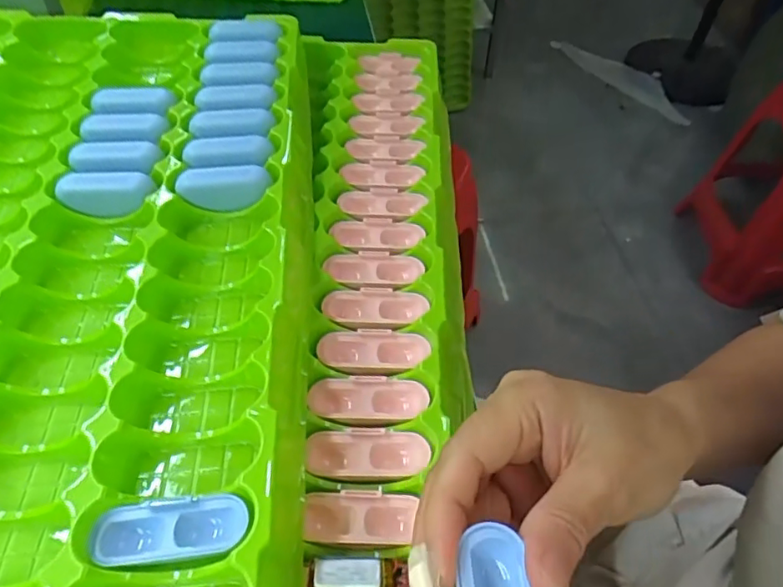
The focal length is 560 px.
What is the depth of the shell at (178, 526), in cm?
23.8
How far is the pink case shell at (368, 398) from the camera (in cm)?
30.7
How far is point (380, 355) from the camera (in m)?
0.319
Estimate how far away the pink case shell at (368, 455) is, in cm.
28.7
